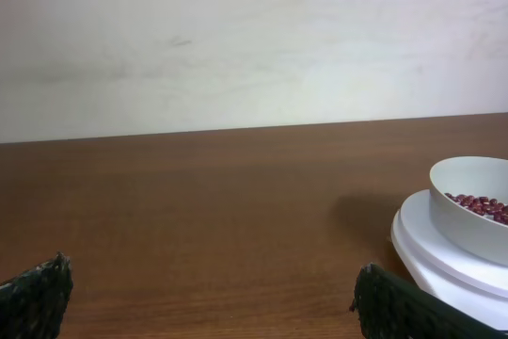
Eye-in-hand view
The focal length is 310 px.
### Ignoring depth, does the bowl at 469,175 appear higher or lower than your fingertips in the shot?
higher

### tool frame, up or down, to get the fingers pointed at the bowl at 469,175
down

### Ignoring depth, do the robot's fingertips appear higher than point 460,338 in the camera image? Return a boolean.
true

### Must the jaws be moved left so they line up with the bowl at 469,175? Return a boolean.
false

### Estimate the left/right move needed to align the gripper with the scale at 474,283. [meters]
0.209m to the right

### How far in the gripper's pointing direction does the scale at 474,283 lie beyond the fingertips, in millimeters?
110mm

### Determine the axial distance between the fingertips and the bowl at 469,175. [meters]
0.210m

